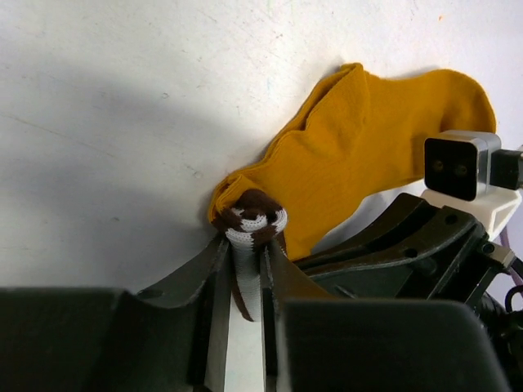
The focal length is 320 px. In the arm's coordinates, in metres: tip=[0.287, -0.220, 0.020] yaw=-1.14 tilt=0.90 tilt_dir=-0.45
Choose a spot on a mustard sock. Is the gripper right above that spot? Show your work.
Mustard sock: pixel (351, 146)
Going straight down, the gripper lands at: (232, 228)
Error right in the picture: about 0.078 m
Error up in the picture: about 0.033 m
Picture right, in the arm's axes = (cos(yaw), sin(yaw)) = (cos(-1.14), sin(-1.14)) = (0.418, -0.909)
Picture up, in the arm's axes = (-sin(yaw), cos(yaw)) = (0.909, 0.418)
Move = error right * picture right + error up * picture up = 0.078 * (0.418, -0.909) + 0.033 * (0.909, 0.418) = (0.063, -0.057) m
Goal = tip + move = (0.287, -0.220) + (0.063, -0.057) = (0.350, -0.277) m
Length of the move = sqrt(0.063^2 + (-0.057)^2) = 0.085 m
Lined up (within 0.02 m)? 0.085 >= 0.02, so no
